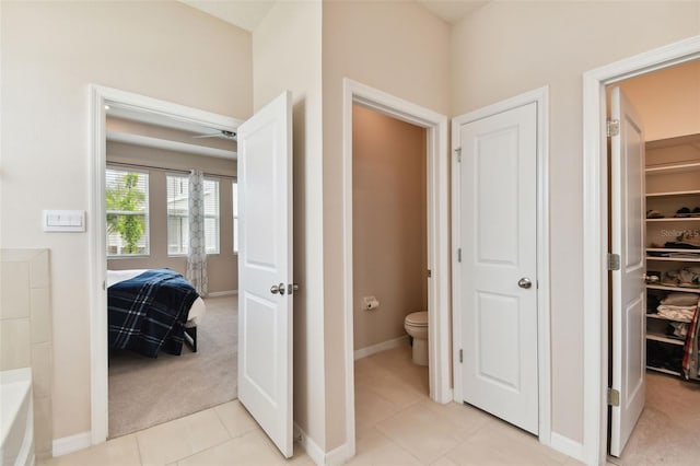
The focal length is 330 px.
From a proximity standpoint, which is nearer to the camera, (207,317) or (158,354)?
(158,354)

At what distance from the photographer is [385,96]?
201cm

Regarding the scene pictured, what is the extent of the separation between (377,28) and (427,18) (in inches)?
20.2

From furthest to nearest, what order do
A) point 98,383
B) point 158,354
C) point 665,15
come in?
point 158,354
point 98,383
point 665,15

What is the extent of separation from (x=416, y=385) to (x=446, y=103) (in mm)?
2160

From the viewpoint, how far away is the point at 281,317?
5.96 feet

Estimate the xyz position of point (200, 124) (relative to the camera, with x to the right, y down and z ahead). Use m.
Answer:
(-1.07, -0.78, 2.36)

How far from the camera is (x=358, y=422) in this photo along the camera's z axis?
6.96ft

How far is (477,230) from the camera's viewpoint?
2.20m

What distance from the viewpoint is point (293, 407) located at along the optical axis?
2.00 metres

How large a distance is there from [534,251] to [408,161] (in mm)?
1968

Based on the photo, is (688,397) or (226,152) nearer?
(688,397)

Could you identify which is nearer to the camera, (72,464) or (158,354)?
(72,464)

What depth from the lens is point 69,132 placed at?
6.04ft

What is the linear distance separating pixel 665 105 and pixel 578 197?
2068 millimetres

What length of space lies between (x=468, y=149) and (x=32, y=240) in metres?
2.61

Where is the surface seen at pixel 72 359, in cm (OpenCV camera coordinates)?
(-155, 71, 185)

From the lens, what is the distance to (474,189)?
221 centimetres

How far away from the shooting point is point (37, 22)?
176 centimetres

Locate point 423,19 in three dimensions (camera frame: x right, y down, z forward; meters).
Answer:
(0.50, -1.46, 2.26)

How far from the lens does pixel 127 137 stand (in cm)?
486

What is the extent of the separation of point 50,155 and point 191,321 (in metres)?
2.02

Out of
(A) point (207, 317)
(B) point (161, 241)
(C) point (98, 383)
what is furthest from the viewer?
(B) point (161, 241)
